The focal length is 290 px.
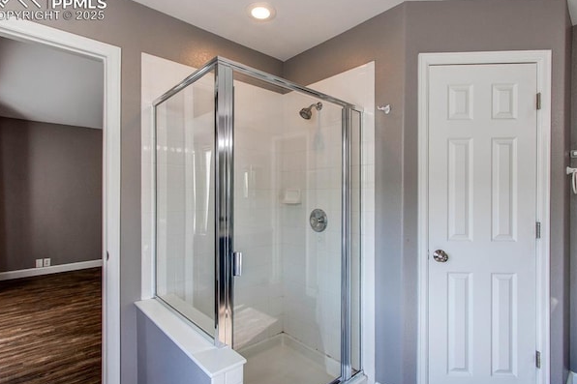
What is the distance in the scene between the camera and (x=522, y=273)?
1667 mm

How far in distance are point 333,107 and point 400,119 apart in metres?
0.47

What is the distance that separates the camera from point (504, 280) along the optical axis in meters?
1.68

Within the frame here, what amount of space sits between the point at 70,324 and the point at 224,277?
2663 mm

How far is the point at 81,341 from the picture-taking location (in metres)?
2.64

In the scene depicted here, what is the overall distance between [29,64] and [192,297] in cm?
269

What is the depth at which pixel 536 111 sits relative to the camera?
1653 millimetres

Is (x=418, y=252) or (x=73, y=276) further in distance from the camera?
(x=73, y=276)

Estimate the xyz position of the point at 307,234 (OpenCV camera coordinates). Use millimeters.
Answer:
(155, 345, 2346)

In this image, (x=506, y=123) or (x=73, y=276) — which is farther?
(x=73, y=276)

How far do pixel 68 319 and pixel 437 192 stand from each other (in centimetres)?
373

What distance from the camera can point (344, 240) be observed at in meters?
2.02

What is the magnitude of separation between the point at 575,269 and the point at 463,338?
0.96 m

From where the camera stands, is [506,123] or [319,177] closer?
[506,123]

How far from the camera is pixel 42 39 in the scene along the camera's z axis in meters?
1.51

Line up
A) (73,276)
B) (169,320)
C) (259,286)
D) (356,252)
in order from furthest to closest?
(73,276) → (259,286) → (356,252) → (169,320)

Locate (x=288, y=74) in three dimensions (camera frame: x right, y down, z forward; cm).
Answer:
(1, -106, 262)

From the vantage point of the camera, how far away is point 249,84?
1840mm

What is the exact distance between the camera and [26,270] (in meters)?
4.67

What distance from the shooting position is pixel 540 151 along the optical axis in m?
1.64

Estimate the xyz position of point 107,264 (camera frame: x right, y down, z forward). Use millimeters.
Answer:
(-1043, 420, 1706)

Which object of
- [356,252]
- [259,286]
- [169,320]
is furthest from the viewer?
[259,286]

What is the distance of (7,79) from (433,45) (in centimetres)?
397
